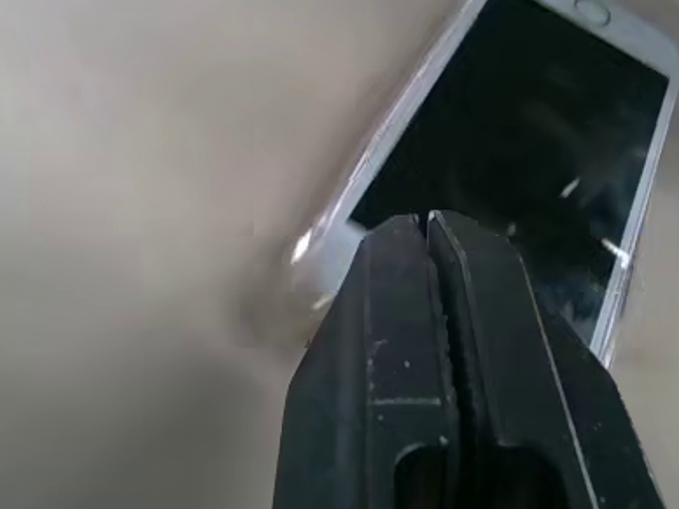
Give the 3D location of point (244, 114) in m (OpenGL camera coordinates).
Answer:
(-0.018, 0.027, -0.132)

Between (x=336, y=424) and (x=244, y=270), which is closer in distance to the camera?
(x=336, y=424)

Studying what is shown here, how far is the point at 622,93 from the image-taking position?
0.16 m

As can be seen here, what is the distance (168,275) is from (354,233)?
0.03 m

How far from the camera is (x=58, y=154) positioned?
4.61 inches

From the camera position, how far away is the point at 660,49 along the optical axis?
179 millimetres

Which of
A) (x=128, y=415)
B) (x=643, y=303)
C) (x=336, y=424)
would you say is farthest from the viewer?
(x=643, y=303)

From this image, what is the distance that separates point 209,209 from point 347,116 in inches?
1.44

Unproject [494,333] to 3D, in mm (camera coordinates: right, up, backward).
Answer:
(15, -7, -65)

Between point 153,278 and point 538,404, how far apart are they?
70mm

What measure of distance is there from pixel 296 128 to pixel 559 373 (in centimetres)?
8.5

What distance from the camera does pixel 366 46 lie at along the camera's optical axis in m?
0.15

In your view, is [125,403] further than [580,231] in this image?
No

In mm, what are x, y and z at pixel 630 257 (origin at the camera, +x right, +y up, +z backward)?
(60, -1, -140)

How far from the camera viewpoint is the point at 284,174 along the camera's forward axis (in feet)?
0.42

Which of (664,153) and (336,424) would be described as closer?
(336,424)

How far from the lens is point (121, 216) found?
115 mm

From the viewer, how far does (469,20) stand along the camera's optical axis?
16.1cm

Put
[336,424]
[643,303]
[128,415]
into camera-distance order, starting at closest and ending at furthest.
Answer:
1. [336,424]
2. [128,415]
3. [643,303]

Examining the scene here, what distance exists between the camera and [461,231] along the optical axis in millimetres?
80

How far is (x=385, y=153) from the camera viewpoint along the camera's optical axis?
0.436 ft

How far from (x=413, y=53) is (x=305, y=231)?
0.186 feet

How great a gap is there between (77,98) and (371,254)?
7.3cm
